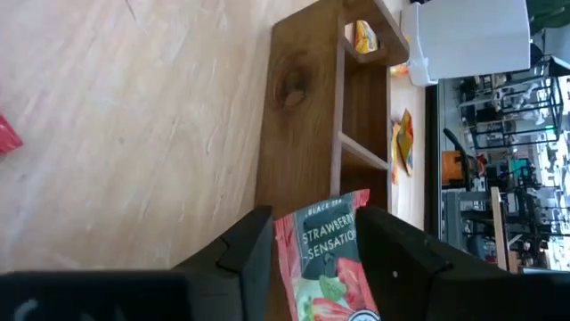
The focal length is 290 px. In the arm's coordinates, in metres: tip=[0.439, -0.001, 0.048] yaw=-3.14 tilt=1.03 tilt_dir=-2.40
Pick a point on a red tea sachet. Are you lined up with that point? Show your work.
Red tea sachet: at (322, 259)
Where the gripper would land, going straight down: (307, 211)
Offset right in the picture ≈ 0.010 m
Offset up in the picture ≈ -0.019 m
Picture right, in the arm's axes = (cos(yaw), sin(yaw)) = (cos(-3.14), sin(-3.14)) = (-1.000, -0.002)
Picture up, in the arm's axes = (-sin(yaw), cos(yaw)) = (0.002, -1.000)
Move = offset right × picture right + offset up × picture up = 0.010 × (-1.000, -0.002) + (-0.019) × (0.002, -1.000) = (-0.010, 0.019) m
Goal = tip + move = (0.439, -0.001) + (-0.010, 0.019) = (0.429, 0.018) m
Distance to move = √((-0.010)² + 0.019²) = 0.021 m
Lined up (within 0.02 m)? 0.021 ≥ 0.02, so no
